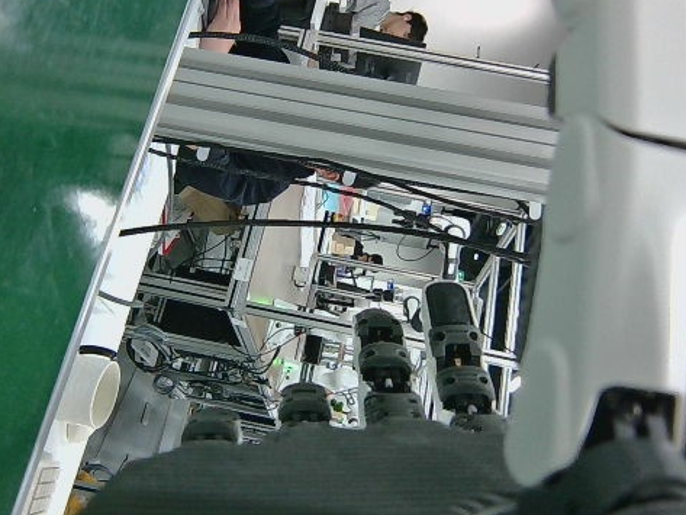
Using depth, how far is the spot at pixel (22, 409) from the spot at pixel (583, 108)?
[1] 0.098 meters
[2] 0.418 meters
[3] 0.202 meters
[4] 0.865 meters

[3]

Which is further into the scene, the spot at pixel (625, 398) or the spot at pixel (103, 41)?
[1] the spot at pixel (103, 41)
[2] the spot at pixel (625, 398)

[1]

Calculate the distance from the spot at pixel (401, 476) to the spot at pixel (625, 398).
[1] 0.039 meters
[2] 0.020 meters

[1]

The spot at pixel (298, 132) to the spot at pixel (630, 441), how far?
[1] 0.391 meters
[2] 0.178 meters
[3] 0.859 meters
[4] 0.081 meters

[1]

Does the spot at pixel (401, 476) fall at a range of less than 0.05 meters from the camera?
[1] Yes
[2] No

[2]

